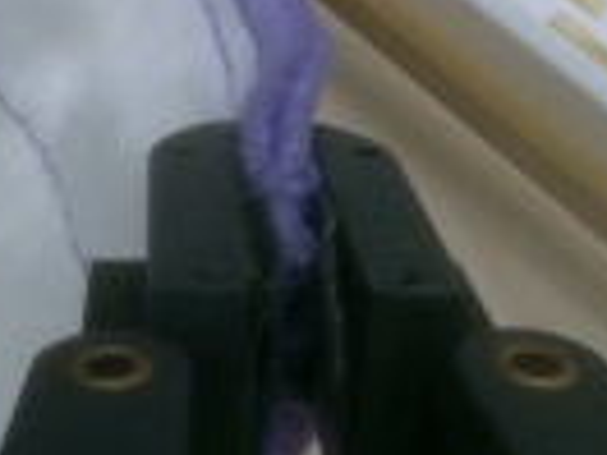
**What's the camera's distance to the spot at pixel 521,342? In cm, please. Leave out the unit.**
7.6

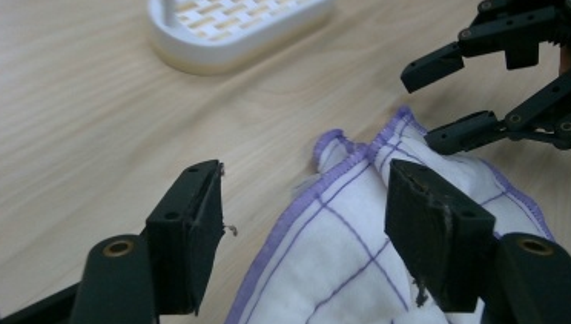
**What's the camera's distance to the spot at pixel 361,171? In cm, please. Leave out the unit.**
17.8

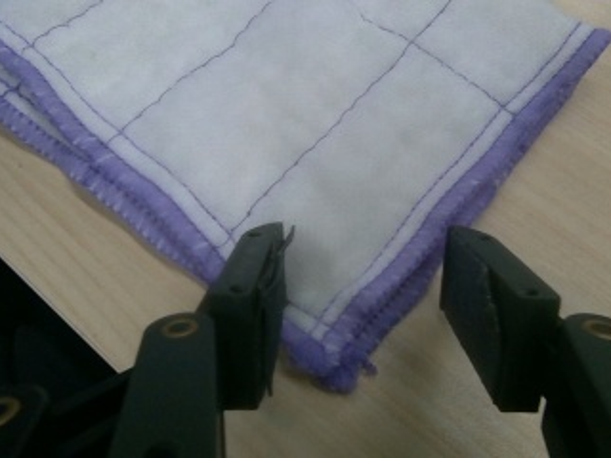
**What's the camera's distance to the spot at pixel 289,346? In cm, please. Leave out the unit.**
10.8

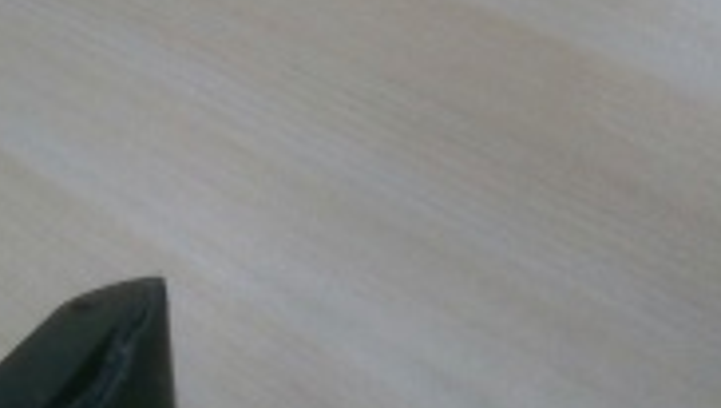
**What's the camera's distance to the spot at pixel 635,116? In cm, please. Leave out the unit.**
16.3

